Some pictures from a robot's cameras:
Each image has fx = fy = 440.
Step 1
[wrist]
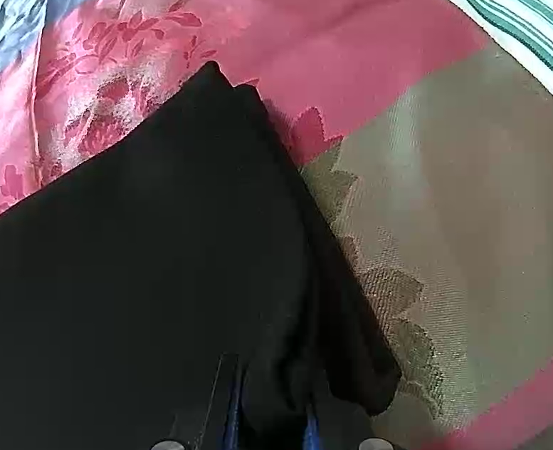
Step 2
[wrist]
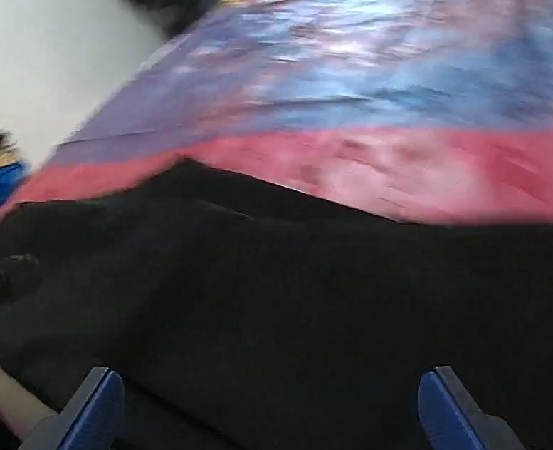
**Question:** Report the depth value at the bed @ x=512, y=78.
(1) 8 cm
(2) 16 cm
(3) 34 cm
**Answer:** 3

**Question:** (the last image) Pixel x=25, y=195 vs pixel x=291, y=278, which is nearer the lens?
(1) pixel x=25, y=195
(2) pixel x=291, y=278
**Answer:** 2

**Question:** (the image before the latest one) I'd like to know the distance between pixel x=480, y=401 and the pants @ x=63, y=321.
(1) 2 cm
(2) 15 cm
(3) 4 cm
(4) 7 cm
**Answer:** 2

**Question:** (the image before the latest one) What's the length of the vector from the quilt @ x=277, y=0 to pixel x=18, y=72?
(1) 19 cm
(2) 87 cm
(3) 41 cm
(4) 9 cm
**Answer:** 1

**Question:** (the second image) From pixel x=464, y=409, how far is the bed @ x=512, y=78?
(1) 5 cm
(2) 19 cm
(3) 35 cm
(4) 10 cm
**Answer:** 3

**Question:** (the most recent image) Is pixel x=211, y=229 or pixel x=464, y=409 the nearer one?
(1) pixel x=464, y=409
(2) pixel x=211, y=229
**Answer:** 1

